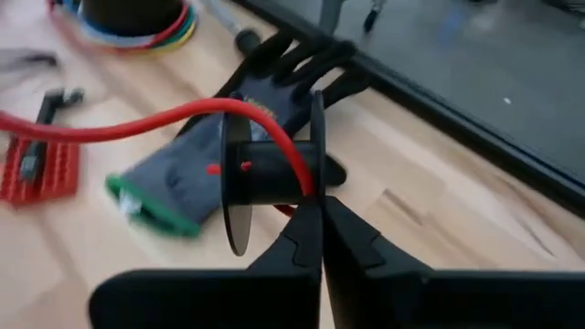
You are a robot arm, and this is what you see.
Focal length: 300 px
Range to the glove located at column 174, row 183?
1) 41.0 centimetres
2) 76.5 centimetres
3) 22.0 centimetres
3) 22.0 centimetres
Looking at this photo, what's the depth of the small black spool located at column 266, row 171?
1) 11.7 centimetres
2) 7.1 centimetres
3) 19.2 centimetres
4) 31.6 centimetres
1) 11.7 centimetres
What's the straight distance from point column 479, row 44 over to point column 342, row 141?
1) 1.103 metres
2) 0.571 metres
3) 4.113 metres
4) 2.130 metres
4) 2.130 metres
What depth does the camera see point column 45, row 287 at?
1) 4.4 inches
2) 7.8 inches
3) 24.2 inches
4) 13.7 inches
2) 7.8 inches
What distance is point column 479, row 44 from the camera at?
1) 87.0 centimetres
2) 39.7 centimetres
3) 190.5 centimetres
3) 190.5 centimetres
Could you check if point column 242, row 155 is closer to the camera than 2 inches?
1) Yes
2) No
2) No
